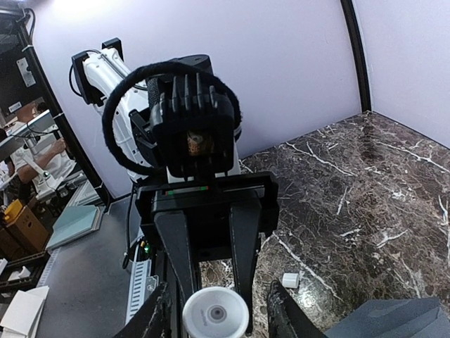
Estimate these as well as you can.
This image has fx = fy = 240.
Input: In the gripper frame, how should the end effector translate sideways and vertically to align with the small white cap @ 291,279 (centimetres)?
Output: 11.0 cm to the right, 20.6 cm down
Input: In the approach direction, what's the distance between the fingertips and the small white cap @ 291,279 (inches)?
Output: 6.5 in
